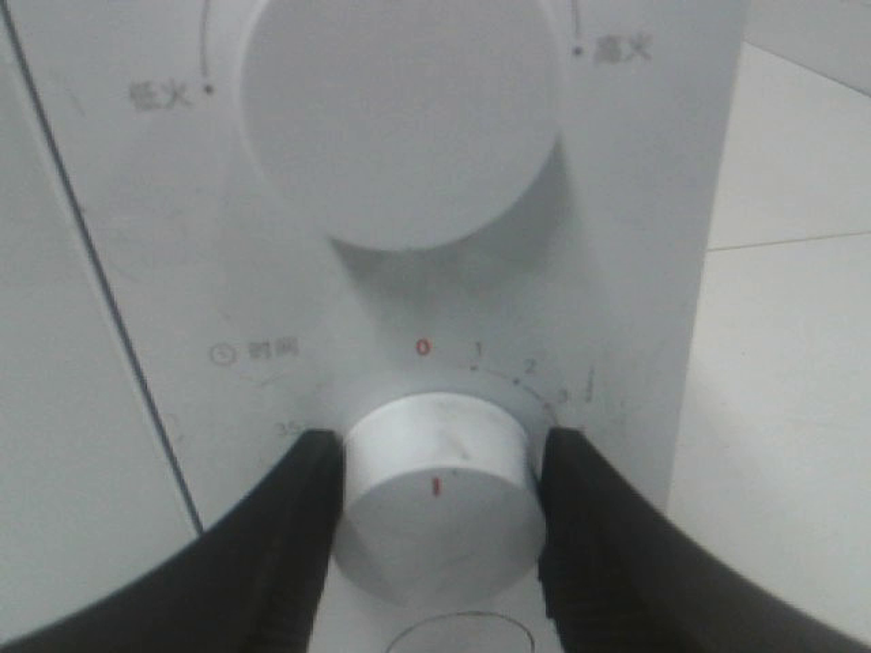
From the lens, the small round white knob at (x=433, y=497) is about 10.8 cm away.
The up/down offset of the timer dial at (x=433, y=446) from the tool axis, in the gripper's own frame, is 1.2 cm up.
